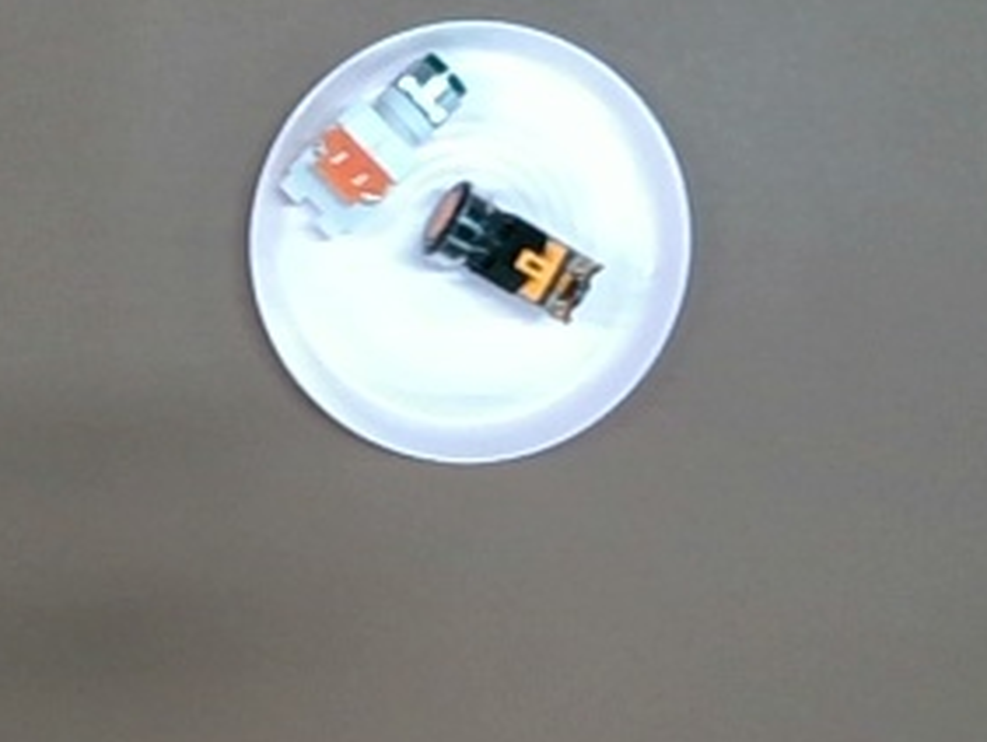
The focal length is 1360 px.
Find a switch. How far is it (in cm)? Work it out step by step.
Pixel: (516, 253)
Opposite edges: (434, 210), (581, 299)
Span in pixels = sqrt((581 - 434)^2 + (299 - 210)^2) = 172 px
Actual span ≈ 7.2 cm
Depth = focal length * actual span / span in pixels = 1360 * 7.2 / 172 = 56.9 cm
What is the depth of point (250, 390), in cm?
59.8
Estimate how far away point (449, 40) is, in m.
0.563
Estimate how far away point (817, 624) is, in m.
0.609
